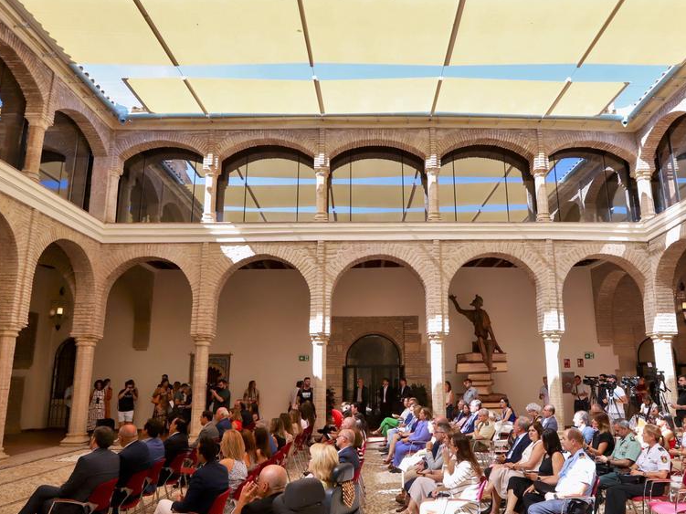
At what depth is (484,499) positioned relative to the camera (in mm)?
5627

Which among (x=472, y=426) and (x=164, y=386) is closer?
(x=472, y=426)

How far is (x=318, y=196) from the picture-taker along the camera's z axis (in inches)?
489

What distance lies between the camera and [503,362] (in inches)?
514

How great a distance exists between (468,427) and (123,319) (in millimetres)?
10204

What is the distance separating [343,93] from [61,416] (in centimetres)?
1127

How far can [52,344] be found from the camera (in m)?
14.7

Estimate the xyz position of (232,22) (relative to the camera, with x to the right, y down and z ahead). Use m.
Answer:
(-1.77, -3.81, 8.90)

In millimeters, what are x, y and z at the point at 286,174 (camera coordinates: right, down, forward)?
(-1397, -2058, 13584)

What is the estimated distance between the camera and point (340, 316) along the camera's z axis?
1455cm

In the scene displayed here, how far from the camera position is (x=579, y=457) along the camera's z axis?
4.41 meters

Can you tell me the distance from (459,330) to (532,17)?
8148mm

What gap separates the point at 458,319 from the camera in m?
14.3

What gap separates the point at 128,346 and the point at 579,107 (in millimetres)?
12794

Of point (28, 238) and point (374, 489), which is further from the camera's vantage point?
point (28, 238)

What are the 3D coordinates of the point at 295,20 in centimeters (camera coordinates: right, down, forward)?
(-75, -383, 883)

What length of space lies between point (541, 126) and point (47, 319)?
13485 mm

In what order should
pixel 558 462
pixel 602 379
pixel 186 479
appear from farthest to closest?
pixel 602 379 → pixel 186 479 → pixel 558 462

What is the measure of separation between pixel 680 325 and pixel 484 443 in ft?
31.0

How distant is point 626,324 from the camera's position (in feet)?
45.8

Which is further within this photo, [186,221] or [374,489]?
[186,221]

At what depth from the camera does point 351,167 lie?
1338 centimetres

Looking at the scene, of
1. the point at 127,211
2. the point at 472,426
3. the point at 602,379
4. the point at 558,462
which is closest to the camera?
the point at 558,462
